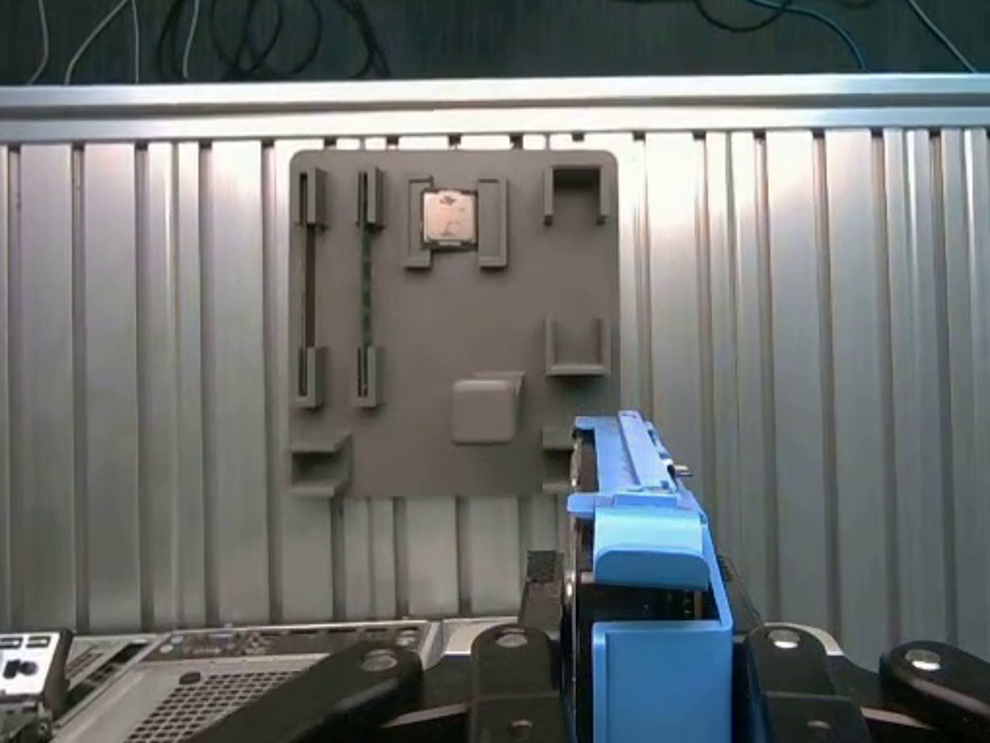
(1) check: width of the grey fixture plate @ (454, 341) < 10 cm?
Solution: Nope.
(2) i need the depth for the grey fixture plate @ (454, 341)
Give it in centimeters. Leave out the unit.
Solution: 48.5
